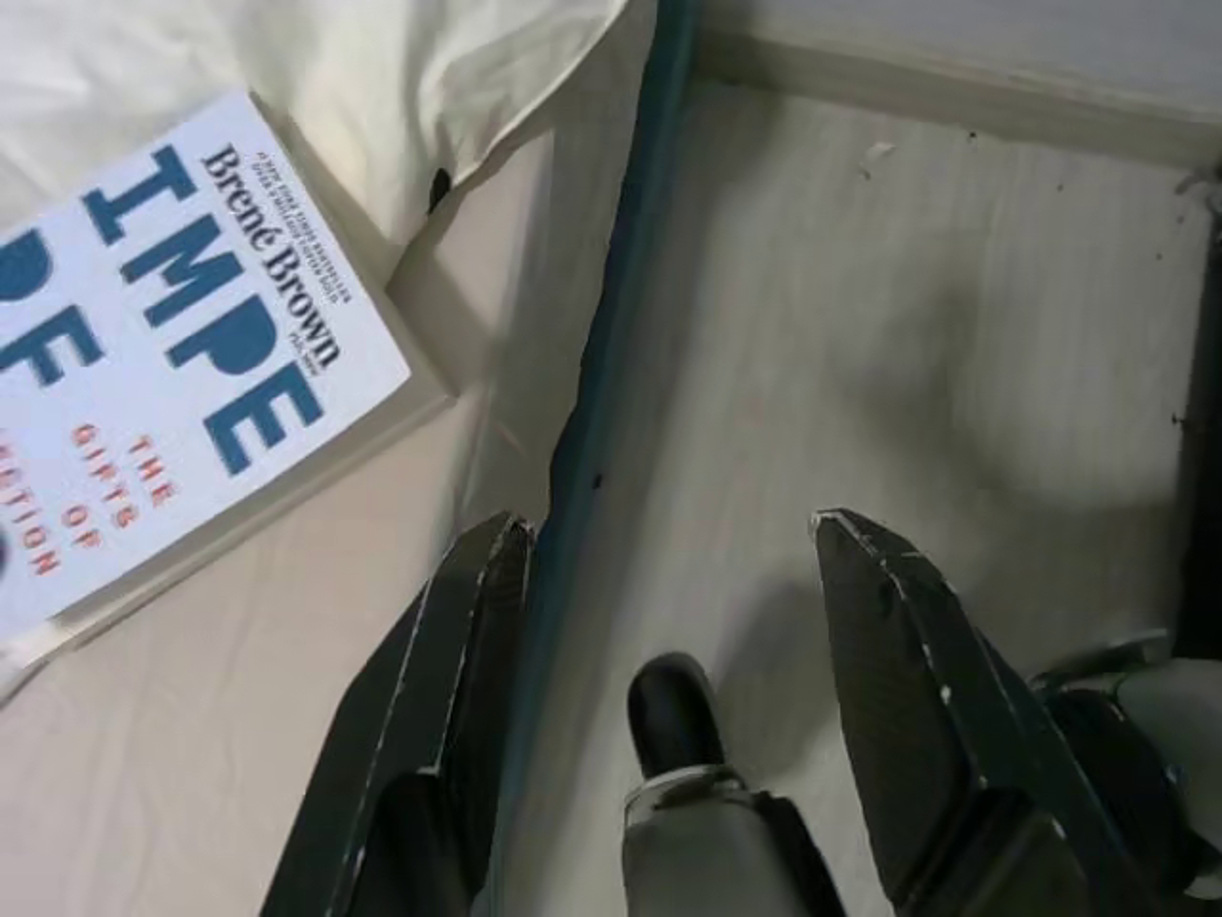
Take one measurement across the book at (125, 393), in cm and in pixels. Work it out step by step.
Actual size ≈ 14.5 cm
Opposite edges: (16, 227), (226, 547)
Size in pixels = √((226 − 16)² + (547 − 227)²) = 383 px
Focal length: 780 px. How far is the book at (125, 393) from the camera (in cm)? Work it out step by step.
Distance = focal length × actual size / size in pixels = 780 × 14.5 / 383 = 29.5 cm
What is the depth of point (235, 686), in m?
0.328
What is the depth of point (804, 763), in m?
0.685
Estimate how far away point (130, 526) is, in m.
0.277
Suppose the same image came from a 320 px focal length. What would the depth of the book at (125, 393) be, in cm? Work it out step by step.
Distance = focal length × actual size / size in pixels = 320 × 14.5 / 383 = 12.1 cm
